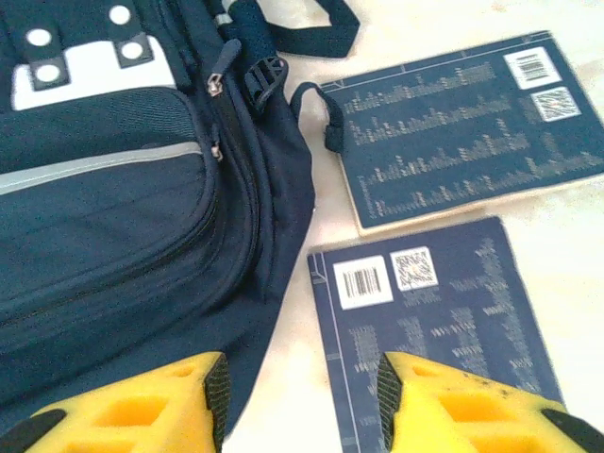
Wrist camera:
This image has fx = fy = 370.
To slide the book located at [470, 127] to the nearest side edge of the photo, which way should it move, right or left?
right
From the middle of the image, which direction, right or left, should a sideways sweep go so that it reaches the border having never met the book?
left
